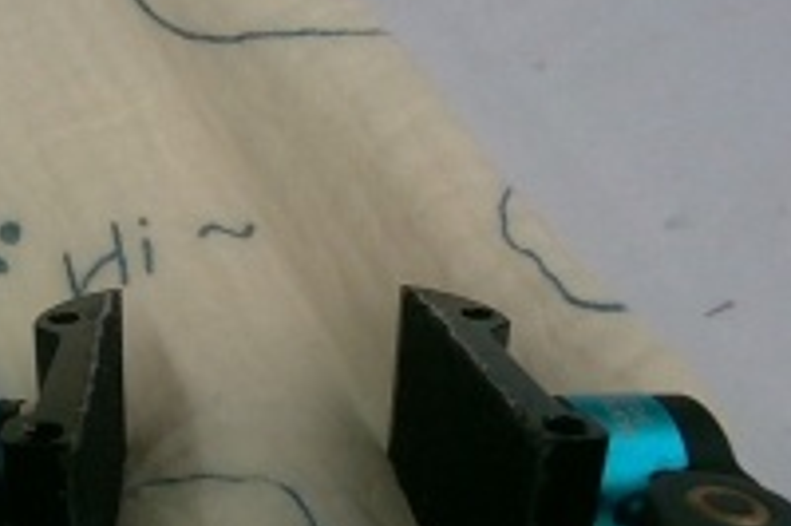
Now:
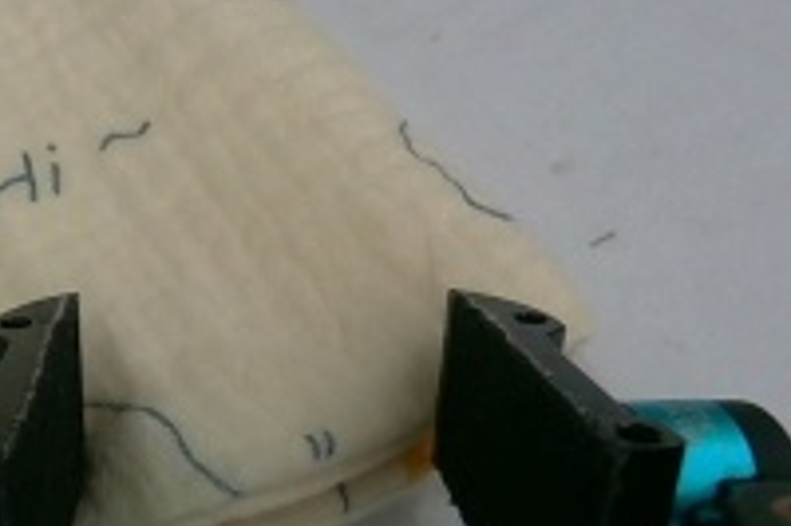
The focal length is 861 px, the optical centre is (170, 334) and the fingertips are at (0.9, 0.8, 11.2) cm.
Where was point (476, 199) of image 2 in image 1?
[579, 261]
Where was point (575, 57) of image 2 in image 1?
[694, 95]
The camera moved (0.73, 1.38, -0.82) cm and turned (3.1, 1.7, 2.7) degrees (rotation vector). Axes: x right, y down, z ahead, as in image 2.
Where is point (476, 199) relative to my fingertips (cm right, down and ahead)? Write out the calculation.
Same point in image 1: (579, 261)
Lens distortion: small
Corrected for the turn = (579, 261) rotated by (-3.1, -1.7, -2.7) degrees = (544, 290)
Disparity in y = 290 - 199 = 91 px
Pixels from centre = 290 - 334 = -44 px
Depth = (focal length · move down - pixels from centre · move ahead) / disparity = (861 · 1.38 - (-44) · (-0.82)) / 91 = (1188.18 - 36.08) / 91 = 1152.1 / 91 = 12.7 cm
Right of the camera = (x - centre x) · depth / focal length = (476 - 170) · 12.7 / 861 = 4.5 cm
Down from the camera = (y - centre y) · depth / focal length = (199 - 334) · 12.7 / 861 = -2.0 cm
From the fingertips = (right, down, depth) - fingertips = (4.5, -2.0, 12.7) - (0.9, 0.8, 11.2) = (3.6, -2.8, 1.5) cm
If I closed now, would that point be between the fingertips? no
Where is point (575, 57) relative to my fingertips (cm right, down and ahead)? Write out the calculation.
Same point in image 1: (694, 95)
Lens distortion: small
Corrected for the turn = (694, 95) rotated by (-3.1, -1.7, -2.7) degrees = (642, 125)
Disparity in y = 125 - 57 = 68 px
Pixels from centre = 125 - 334 = -209 px
Depth = (focal length · move down - pixels from centre · move ahead) / disparity = (861 · 1.38 - (-209) · (-0.82)) / 68 = (1188.18 - 171.38) / 68 = 1016.8 / 68 = 15.0 cm
Right of the camera = (x - centre x) · depth / focal length = (575 - 170) · 15.0 / 861 = 7.1 cm
Down from the camera = (y - centre y) · depth / focal length = (57 - 334) · 15.0 / 861 = -4.8 cm
From the fingertips = (right, down, depth) - fingertips = (7.1, -4.8, 15.0) - (0.9, 0.8, 11.2) = (6.2, -5.6, 3.8) cm
If I closed now, would that point be between the fingertips? no
